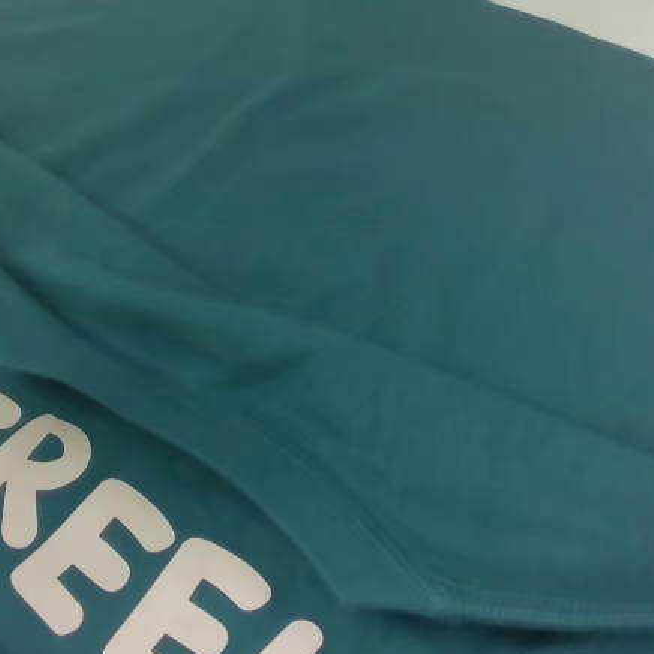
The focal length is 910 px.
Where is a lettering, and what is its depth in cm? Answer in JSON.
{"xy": [83, 557], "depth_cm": 31.4}
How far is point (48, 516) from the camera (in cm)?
32.3
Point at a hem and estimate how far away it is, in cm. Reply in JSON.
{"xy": [188, 407], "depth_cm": 34.4}
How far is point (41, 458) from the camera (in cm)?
33.6
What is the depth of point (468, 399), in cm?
34.0
